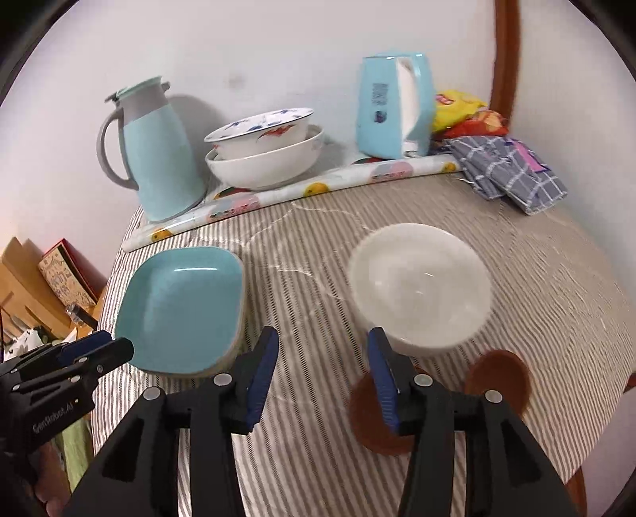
### Pick the farther one: the spot at pixel (309,254) or the spot at pixel (198,115).
(A) the spot at pixel (309,254)
(B) the spot at pixel (198,115)
(B)

### Can you tell how far the spot at pixel (276,163) is from the camera?
(A) 12 in
(B) 6 in
(A)

### What is the depth separation between the spot at pixel (312,446) and the spot at pixel (143,284), the farther of the two?
(A) 3 in
(B) 2 in
(A)

